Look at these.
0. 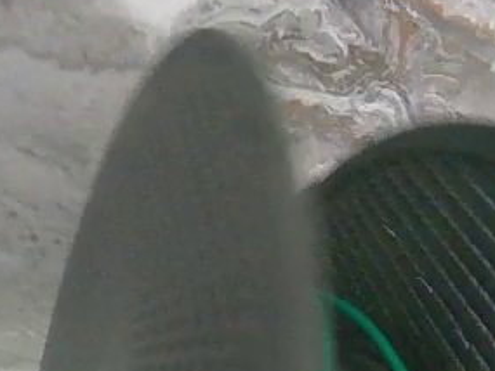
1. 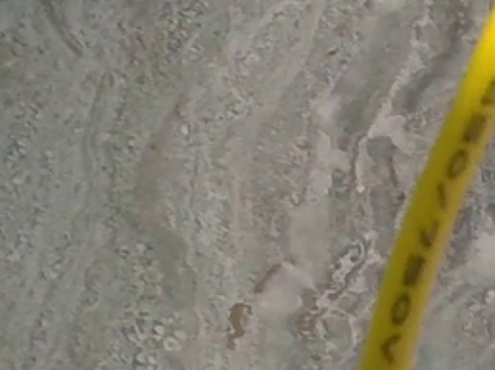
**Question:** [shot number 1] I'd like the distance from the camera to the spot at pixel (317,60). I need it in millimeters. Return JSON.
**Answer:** {"result_mm": 223}

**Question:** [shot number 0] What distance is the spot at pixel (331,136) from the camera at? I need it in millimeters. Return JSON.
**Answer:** {"result_mm": 254}

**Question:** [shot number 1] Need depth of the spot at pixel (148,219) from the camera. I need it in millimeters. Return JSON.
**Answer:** {"result_mm": 194}

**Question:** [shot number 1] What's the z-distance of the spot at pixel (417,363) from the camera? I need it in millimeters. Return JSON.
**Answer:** {"result_mm": 215}

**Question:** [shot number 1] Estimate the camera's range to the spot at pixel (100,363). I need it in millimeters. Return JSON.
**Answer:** {"result_mm": 182}

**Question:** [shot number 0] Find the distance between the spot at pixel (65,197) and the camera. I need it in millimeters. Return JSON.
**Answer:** {"result_mm": 228}

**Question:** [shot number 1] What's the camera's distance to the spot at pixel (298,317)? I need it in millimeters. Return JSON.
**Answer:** {"result_mm": 204}

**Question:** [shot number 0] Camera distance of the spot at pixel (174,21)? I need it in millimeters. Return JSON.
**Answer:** {"result_mm": 231}

